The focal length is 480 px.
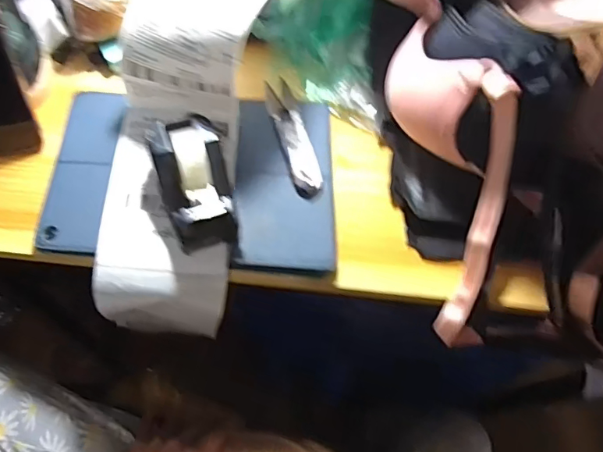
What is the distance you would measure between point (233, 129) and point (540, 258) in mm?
251

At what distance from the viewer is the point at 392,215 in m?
0.427

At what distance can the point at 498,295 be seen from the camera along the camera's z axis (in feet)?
1.341

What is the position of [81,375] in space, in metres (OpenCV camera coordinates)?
(-0.401, 0.270, 0.834)

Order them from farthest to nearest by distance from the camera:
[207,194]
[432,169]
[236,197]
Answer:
[432,169], [236,197], [207,194]

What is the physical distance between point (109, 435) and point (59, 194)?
0.248 meters

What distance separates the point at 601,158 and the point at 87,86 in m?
0.422

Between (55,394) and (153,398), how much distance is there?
0.392 ft

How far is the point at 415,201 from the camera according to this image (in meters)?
0.412

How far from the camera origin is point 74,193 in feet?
1.228

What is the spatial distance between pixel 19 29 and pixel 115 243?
0.690ft

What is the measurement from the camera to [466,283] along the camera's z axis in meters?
0.397

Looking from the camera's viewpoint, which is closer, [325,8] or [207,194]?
[207,194]

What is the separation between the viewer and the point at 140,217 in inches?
14.75

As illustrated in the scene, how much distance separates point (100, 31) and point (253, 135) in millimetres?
179

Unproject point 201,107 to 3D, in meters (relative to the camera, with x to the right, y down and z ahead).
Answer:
(-0.091, -0.107, 0.414)

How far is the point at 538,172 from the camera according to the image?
37.8 cm

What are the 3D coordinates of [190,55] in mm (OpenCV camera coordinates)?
(-83, -127, 341)

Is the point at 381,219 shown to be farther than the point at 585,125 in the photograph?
Yes

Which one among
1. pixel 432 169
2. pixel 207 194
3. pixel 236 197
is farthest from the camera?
pixel 432 169

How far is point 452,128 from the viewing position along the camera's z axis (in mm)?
366

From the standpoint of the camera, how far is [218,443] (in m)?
0.489

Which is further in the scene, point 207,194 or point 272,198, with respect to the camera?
point 272,198
